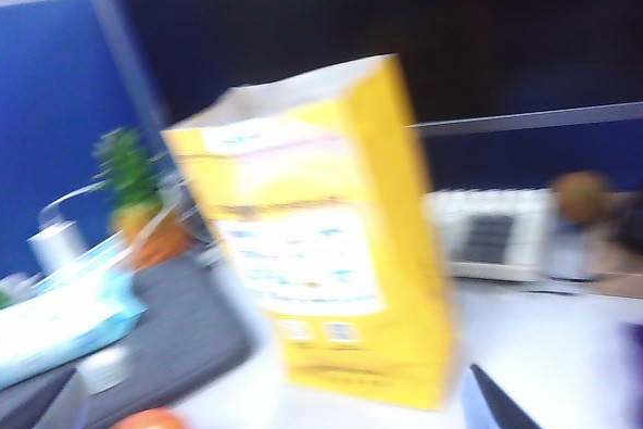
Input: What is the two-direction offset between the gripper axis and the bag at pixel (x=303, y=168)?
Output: left by 7 millimetres, down by 86 millimetres
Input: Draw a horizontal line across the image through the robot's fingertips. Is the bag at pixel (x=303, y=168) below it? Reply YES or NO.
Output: NO
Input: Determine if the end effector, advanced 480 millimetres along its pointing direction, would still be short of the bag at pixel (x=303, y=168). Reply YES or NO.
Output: NO
